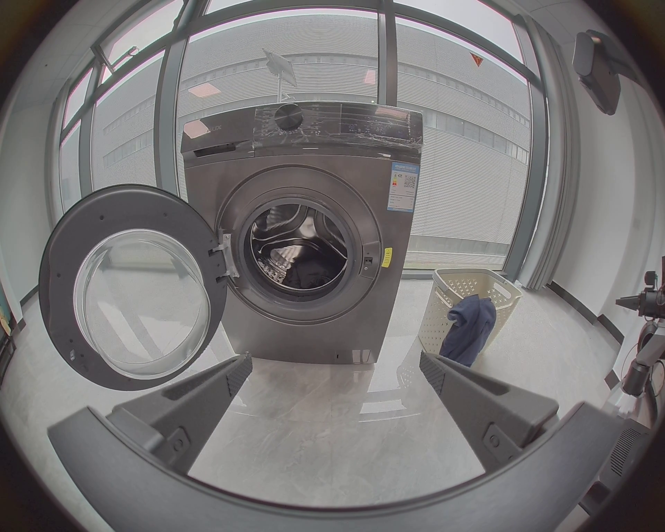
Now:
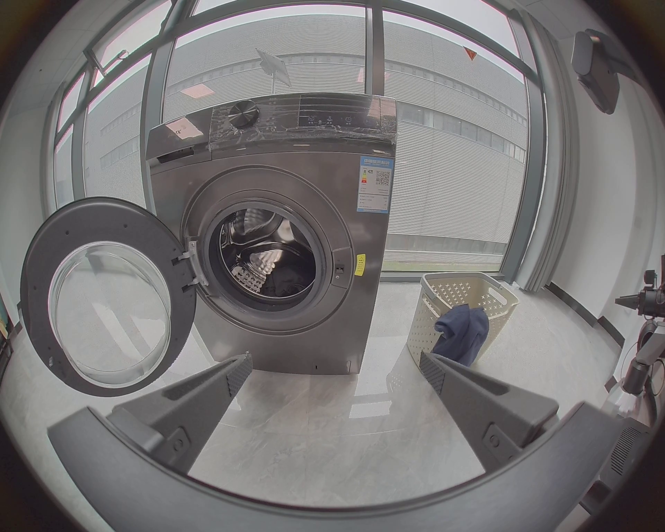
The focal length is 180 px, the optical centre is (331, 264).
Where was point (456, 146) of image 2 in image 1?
[462, 150]
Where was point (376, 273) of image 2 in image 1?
[400, 265]
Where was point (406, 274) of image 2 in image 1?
[413, 272]
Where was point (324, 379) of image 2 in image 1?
[343, 368]
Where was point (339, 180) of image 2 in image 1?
[373, 182]
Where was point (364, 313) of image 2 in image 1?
[387, 302]
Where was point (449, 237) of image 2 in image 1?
[454, 236]
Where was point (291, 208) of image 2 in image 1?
[328, 205]
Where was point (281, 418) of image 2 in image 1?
[305, 407]
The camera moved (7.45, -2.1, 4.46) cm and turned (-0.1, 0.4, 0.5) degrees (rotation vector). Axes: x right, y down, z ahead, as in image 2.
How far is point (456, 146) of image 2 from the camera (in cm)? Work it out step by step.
Same point in image 1: (462, 150)
Lens distortion: too large to triangulate
Depth by eye ≈ 92.8 cm
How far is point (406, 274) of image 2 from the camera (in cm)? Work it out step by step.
Same point in image 1: (413, 272)
Lens distortion: small
Corrected for the turn = (413, 272) rotated by (0.1, -0.4, -0.5) degrees = (412, 271)
Shift in x = 412 − 406 = 6 px, too small to triangulate
Depth by eye ≈ 128.3 cm
